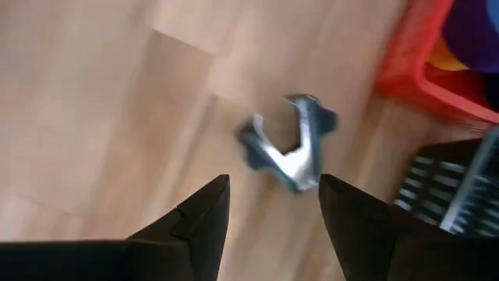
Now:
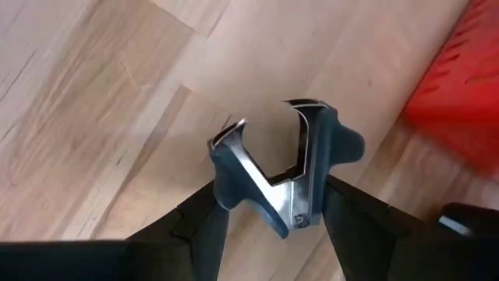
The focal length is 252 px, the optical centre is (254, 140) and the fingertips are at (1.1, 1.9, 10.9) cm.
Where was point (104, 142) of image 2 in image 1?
[165, 145]
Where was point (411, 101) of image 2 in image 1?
[379, 76]
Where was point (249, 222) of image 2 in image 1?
[273, 183]
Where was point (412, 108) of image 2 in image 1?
[379, 81]
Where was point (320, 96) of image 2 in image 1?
[310, 86]
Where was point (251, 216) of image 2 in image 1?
[274, 179]
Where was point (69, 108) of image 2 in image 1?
[140, 124]
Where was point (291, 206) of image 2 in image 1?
[299, 169]
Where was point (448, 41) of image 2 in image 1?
[399, 28]
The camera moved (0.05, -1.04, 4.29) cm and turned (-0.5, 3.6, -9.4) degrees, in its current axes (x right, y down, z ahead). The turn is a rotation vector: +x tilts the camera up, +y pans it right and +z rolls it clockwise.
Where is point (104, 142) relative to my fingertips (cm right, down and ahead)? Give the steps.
Match in image 1: (165, 145)
Lens distortion: small
Corrected for the turn = (165, 145) rotated by (0.5, -3.6, 9.4) degrees = (147, 127)
Shift in x = 147 - 104 = 43 px
Pixels from centre = 147 - 254 = -107 px
Depth = (focal length × move right - pixels from centre × move ahead) / shift = (252 × 0.05 - (-107) × 4.29) / 43 = (12.6 - (-459.03)) / 43 = 471.63 / 43 = 11.0 cm
Right of the camera = (x - centre x) × depth / focal length = (104 - 254) × 11.0 / 252 = -6.5 cm
Down from the camera = (y - centre y) × depth / focal length = (142 - 140) × 11.0 / 252 = 0.1 cm
From the fingertips = (right, down, depth) - fingertips = (-6.5, 0.1, 11.0) - (1.1, 1.9, 10.9) = (-7.6, -1.8, 0.1) cm
Between the fingers? no
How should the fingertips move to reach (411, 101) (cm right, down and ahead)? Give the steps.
Match in image 1: (379, 76)
Lens distortion: small
Corrected for the turn = (379, 76) rotated by (0.5, -3.6, 9.4) degrees = (369, 95)
Shift in x = 369 - 411 = -42 px
Pixels from centre = 369 - 254 = 115 px
Depth = (focal length × move right - pixels from centre × move ahead) / shift = (252 × 0.05 - 115 × 4.29) / (-42) = (12.6 - 493.35) / (-42) = -480.75 / (-42) = 11.4 cm
Right of the camera = (x - centre x) × depth / focal length = (411 - 254) × 11.4 / 252 = 7.1 cm
Down from the camera = (y - centre y) × depth / focal length = (101 - 140) × 11.4 / 252 = -1.8 cm
From the fingertips = (right, down, depth) - fingertips = (7.1, -1.8, 11.4) - (1.1, 1.9, 10.9) = (6.0, -3.7, 0.5) cm
Between the fingers? no
